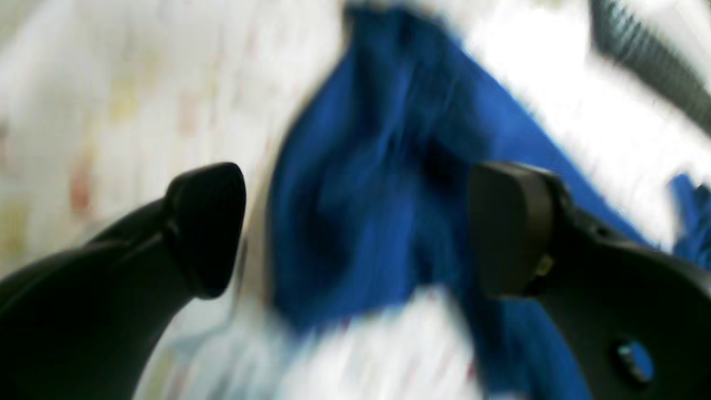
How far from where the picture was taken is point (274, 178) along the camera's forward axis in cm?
16.8

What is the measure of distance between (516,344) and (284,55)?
0.232 m

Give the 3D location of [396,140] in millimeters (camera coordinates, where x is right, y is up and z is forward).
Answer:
(26, 38, 206)

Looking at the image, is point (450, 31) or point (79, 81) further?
point (450, 31)

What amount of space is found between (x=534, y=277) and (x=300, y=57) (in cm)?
17.4

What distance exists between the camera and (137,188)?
0.461 ft

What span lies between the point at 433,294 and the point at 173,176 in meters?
0.153

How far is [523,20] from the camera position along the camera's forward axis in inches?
12.18

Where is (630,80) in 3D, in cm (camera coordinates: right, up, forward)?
(33.7, 14.7, 38.1)

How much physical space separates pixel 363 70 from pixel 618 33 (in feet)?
1.274

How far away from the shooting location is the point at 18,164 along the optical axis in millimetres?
123

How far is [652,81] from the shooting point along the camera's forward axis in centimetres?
40.5

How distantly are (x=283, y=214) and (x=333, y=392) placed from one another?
90 mm

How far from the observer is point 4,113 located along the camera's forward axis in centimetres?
12.4

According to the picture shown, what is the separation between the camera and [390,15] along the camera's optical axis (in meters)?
0.232

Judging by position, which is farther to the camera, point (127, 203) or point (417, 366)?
point (417, 366)

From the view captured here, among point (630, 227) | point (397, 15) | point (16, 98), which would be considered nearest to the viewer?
point (16, 98)

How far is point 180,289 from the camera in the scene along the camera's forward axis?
0.250 ft

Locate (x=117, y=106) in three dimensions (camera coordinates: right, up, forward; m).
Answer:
(-0.106, 0.041, 0.144)

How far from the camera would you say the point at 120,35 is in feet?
0.493

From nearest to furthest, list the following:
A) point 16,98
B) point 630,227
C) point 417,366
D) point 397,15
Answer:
point 16,98, point 417,366, point 397,15, point 630,227

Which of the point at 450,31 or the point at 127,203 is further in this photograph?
the point at 450,31

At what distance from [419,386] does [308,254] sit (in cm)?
9.5
